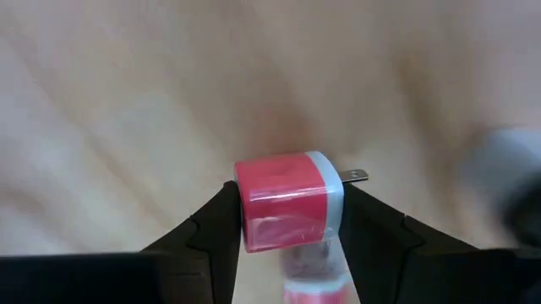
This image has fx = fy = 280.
Judging by eye, the small pink-and-white plug block is 8.9 cm from the camera.
From the image, the width of the small pink-and-white plug block is estimated at 3.4 cm.
